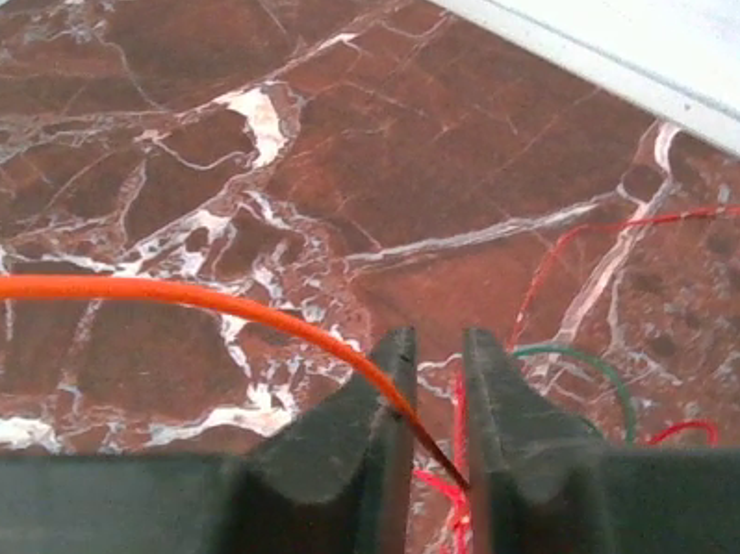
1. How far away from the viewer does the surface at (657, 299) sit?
About 275 millimeters.
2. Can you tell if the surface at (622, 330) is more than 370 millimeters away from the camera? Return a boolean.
False
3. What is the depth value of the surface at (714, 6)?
About 298 millimeters.
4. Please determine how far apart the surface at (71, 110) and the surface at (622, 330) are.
About 322 millimeters.
